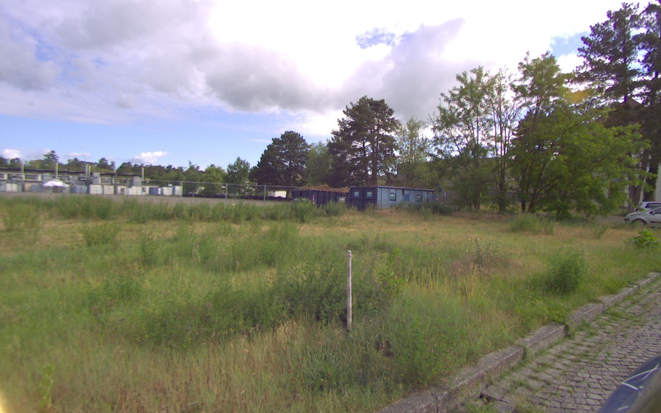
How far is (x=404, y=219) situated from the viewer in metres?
19.6

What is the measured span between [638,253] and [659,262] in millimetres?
977

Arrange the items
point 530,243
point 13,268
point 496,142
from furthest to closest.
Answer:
point 496,142
point 530,243
point 13,268

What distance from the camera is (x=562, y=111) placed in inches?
890

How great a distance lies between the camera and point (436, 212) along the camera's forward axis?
23917 mm

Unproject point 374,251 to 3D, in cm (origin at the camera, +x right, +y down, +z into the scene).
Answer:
(108, 106, 899)

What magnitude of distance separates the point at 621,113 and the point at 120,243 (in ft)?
131

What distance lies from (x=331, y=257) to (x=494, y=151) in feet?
68.0

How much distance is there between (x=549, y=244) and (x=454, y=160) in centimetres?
1377

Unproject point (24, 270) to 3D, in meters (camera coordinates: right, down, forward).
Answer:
(-4.78, 0.96, 5.88)

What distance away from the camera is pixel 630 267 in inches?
295

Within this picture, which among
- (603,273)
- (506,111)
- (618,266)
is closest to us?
(603,273)

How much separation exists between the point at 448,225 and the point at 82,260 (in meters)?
14.5

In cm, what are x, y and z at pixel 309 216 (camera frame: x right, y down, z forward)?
(-95, 44, 1673)

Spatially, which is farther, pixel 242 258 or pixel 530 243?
pixel 530 243

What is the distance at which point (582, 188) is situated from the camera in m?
19.4

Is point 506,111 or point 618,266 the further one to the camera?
point 506,111

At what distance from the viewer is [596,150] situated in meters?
20.7

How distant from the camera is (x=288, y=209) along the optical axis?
17104 mm

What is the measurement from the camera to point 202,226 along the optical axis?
13526 mm

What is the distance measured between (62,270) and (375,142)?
2446 inches

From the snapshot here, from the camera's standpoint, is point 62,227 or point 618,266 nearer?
point 618,266

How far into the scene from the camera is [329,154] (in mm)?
66466
